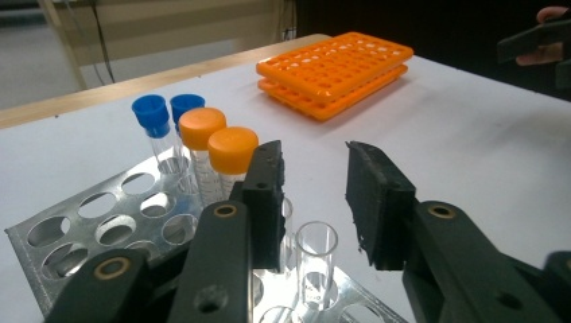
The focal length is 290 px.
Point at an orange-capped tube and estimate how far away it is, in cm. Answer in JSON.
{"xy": [232, 143], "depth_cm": 10.8}
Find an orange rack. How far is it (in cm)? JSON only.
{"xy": [322, 77], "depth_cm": 38.3}
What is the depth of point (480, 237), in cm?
6.3
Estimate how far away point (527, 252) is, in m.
0.24
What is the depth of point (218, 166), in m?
0.11
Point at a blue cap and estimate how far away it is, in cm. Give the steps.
Location: (150, 105)
Endpoints: (146, 96), (157, 138)
Apparent span = sqrt((157 - 146)**2 + (138 - 96)**2) = 43 px
True span ~ 2.3 cm
Distance = focal length * true span / apparent span = 290 * 2.3 / 43 = 15.5 cm
